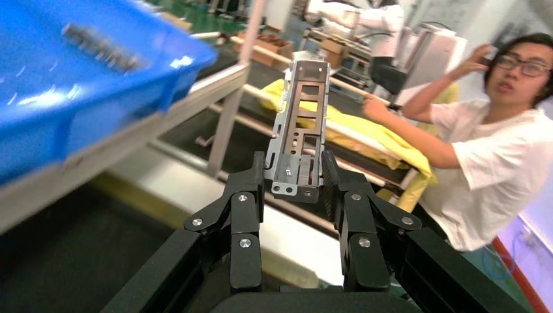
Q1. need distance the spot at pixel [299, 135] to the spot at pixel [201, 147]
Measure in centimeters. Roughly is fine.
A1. 141

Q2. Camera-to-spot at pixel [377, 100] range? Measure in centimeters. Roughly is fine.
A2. 119

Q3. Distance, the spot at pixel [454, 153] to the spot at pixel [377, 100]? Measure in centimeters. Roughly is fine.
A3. 37

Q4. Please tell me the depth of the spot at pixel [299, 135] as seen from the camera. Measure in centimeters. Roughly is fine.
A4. 19

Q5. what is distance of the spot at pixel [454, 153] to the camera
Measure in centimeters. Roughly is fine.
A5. 95

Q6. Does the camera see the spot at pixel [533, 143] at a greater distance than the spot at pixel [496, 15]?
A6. no

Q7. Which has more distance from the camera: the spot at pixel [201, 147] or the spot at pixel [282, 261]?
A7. spot at pixel [201, 147]

